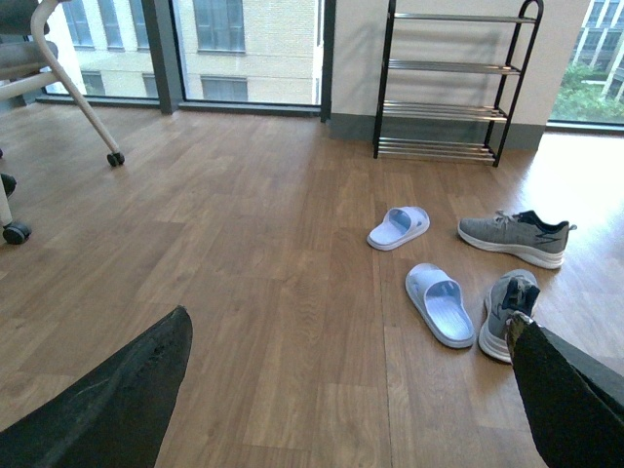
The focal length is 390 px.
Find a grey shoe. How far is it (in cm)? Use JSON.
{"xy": [521, 234], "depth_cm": 96.9}
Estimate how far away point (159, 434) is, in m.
0.084
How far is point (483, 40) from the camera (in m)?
1.441
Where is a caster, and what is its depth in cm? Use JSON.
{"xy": [16, 234], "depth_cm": 98.0}
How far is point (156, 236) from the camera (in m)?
1.058
